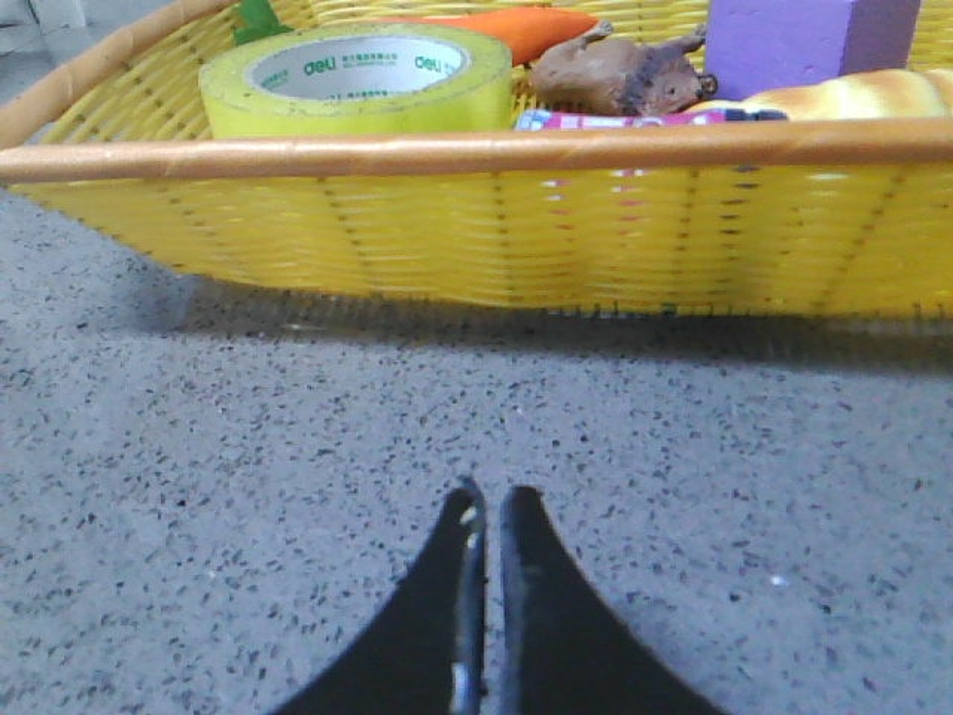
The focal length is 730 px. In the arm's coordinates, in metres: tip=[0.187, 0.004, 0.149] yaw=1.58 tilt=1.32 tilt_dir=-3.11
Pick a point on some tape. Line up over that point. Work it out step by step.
Tape: at (358, 78)
Going straight down, the gripper lands at: (504, 685)
Error right in the picture ~ -0.048 m
Error up in the picture ~ 0.239 m
Picture right, in the arm's axes = (cos(yaw), sin(yaw)) = (cos(1.58), sin(1.58)) = (-0.009, 1.000)
Picture up, in the arm's axes = (-sin(yaw), cos(yaw)) = (-1.000, -0.009)
Move = error right * picture right + error up * picture up = -0.048 * (-0.009, 1.000) + 0.239 * (-1.000, -0.009) = (-0.239, -0.050) m
Target = tip + move = (0.187, 0.004) + (-0.239, -0.050) = (-0.052, -0.046) m
Length of the move = sqrt((-0.239)**2 + (-0.050)**2) = 0.244 m
Lined up already (within 0.02 m)? 0.244 >= 0.02, so no
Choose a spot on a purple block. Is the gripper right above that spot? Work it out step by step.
Purple block: at (810, 36)
Going straight down, the gripper lands at: (504, 685)
Error right in the picture ~ 0.135 m
Error up in the picture ~ 0.228 m
Picture right, in the arm's axes = (cos(yaw), sin(yaw)) = (cos(1.58), sin(1.58)) = (-0.009, 1.000)
Picture up, in the arm's axes = (-sin(yaw), cos(yaw)) = (-1.000, -0.009)
Move = error right * picture right + error up * picture up = 0.135 * (-0.009, 1.000) + 0.228 * (-1.000, -0.009) = (-0.229, 0.133) m
Target = tip + move = (0.187, 0.004) + (-0.229, 0.133) = (-0.042, 0.137) m
Length of the move = sqrt((-0.229)**2 + 0.133**2) = 0.265 m
Lined up (within 0.02 m)? 0.265 >= 0.02, so no
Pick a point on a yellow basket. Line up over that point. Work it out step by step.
Yellow basket: at (447, 225)
Going straight down, the gripper lands at: (504, 685)
Error right in the picture ~ -0.007 m
Error up in the picture ~ 0.095 m
Picture right, in the arm's axes = (cos(yaw), sin(yaw)) = (cos(1.58), sin(1.58)) = (-0.009, 1.000)
Picture up, in the arm's axes = (-sin(yaw), cos(yaw)) = (-1.000, -0.009)
Move = error right * picture right + error up * picture up = -0.007 * (-0.009, 1.000) + 0.095 * (-1.000, -0.009) = (-0.095, -0.008) m
Target = tip + move = (0.187, 0.004) + (-0.095, -0.008) = (0.092, -0.004) m
Length of the move = sqrt((-0.095)**2 + (-0.008)**2) = 0.095 m
Lined up already (within 0.02 m)? 0.095 >= 0.02, so no
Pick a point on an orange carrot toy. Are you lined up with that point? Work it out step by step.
Orange carrot toy: at (514, 27)
Going straight down, the gripper lands at: (504, 685)
Error right in the picture ~ 0.022 m
Error up in the picture ~ 0.304 m
Picture right, in the arm's axes = (cos(yaw), sin(yaw)) = (cos(1.58), sin(1.58)) = (-0.009, 1.000)
Picture up, in the arm's axes = (-sin(yaw), cos(yaw)) = (-1.000, -0.009)
Move = error right * picture right + error up * picture up = 0.022 * (-0.009, 1.000) + 0.304 * (-1.000, -0.009) = (-0.304, 0.019) m
Target = tip + move = (0.187, 0.004) + (-0.304, 0.019) = (-0.117, 0.023) m
Length of the move = sqrt((-0.304)**2 + 0.019**2) = 0.305 m
Lined up (within 0.02 m)? 0.305 >= 0.02, so no
